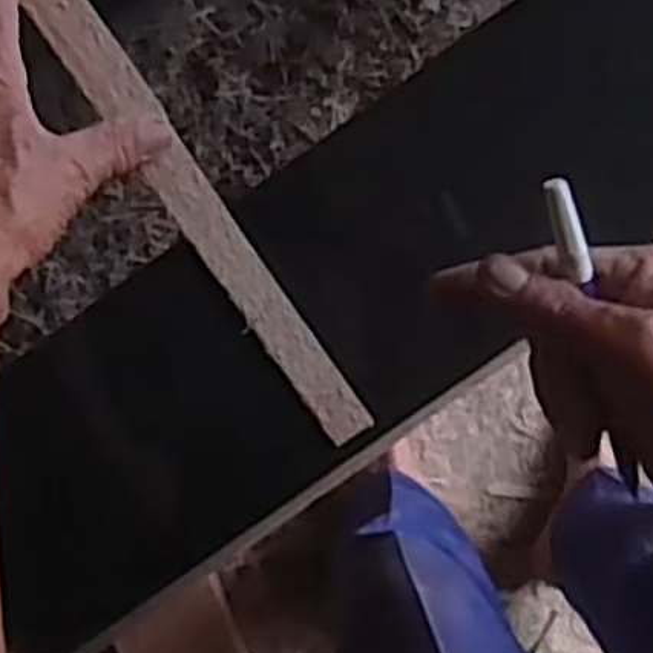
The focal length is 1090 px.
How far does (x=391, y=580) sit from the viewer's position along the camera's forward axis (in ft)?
2.400

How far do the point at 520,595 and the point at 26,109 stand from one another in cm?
94.0

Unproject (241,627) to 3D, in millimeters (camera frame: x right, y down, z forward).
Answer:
(-97, 332, 1224)

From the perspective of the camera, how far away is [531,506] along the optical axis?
1225 mm

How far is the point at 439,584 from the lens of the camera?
2.344ft

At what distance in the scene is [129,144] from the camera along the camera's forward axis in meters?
0.488

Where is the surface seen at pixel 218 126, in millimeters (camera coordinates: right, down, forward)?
(-105, -192, 1027)

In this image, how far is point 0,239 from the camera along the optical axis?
1.381ft

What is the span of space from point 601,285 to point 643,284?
1.5 centimetres

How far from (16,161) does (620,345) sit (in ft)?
0.804

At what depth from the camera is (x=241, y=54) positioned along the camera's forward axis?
100.2 cm

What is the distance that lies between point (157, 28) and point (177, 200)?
46.4cm

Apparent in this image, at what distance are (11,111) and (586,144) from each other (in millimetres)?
278

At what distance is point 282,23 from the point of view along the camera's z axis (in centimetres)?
100.9

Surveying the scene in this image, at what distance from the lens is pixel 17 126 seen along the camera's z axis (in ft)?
1.457

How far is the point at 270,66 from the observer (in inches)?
40.20

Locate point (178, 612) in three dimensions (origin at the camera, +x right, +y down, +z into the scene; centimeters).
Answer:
(-15.4, 29.2, 112.7)
